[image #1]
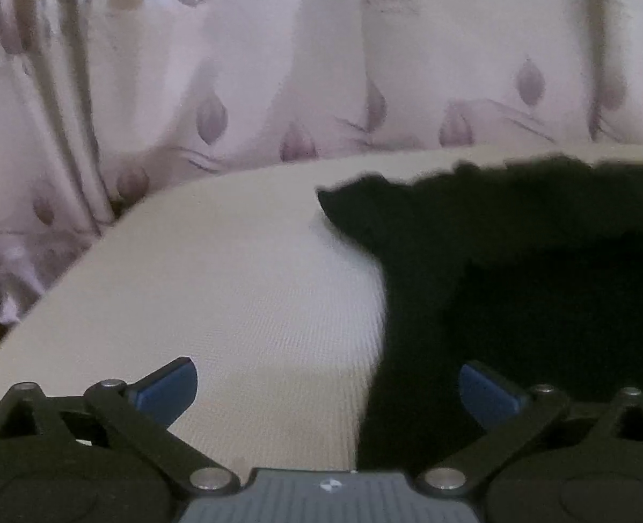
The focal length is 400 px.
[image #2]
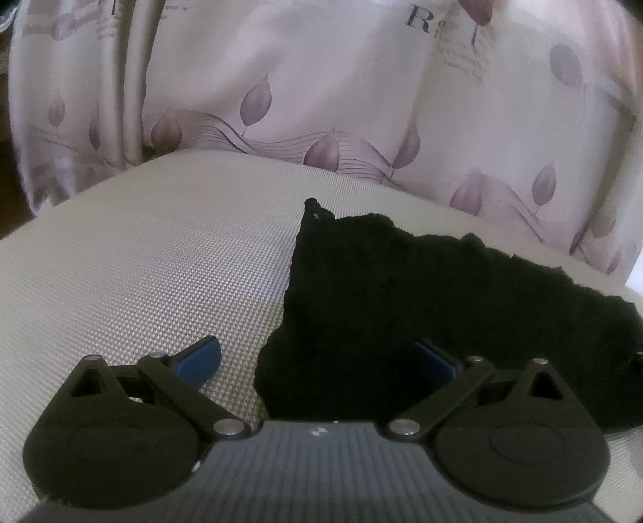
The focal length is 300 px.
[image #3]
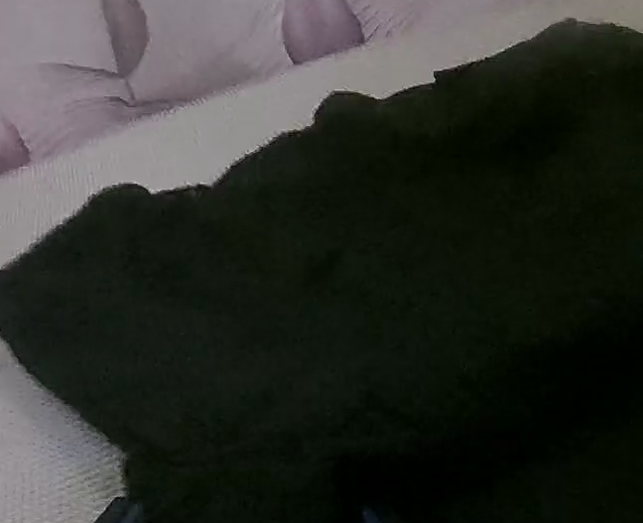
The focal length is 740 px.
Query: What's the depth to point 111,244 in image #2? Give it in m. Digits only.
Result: 0.215
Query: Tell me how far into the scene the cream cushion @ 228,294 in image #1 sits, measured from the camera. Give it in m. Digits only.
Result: 0.321
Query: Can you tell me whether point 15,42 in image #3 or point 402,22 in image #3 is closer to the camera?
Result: point 15,42 in image #3
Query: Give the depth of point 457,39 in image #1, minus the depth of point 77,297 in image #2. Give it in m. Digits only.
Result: 0.361
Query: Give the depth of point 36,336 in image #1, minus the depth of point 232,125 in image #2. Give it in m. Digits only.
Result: -0.161
